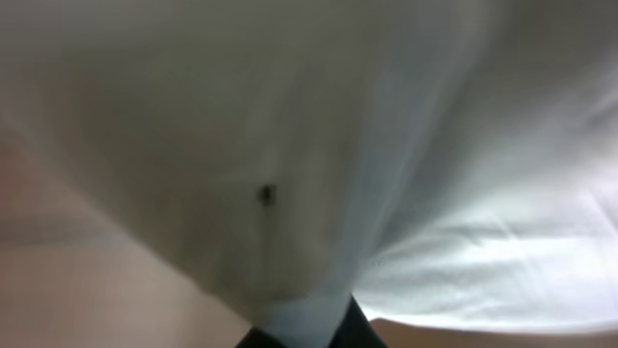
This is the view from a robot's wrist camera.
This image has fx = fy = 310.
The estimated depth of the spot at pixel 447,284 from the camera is 12.1 cm.
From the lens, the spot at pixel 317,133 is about 7.7 cm away.
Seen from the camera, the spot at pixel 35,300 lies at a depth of 9.4 cm.
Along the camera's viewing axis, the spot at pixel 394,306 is 12.4 cm out.
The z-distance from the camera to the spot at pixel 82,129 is 6.6 cm.
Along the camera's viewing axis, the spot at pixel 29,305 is 9.5 cm out.
